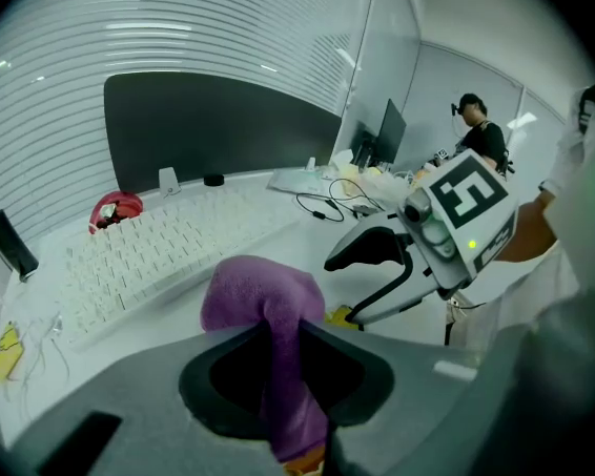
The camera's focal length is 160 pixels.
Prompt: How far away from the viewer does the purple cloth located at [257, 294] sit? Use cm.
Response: 10.0 cm.

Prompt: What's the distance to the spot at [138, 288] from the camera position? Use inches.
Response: 4.2 in.

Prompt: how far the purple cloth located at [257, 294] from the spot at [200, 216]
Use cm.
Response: 16.0 cm.

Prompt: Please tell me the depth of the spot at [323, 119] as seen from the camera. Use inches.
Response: 21.4 in.

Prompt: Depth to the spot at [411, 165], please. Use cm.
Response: 161.4 cm.

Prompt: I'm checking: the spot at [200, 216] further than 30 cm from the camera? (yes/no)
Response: No.

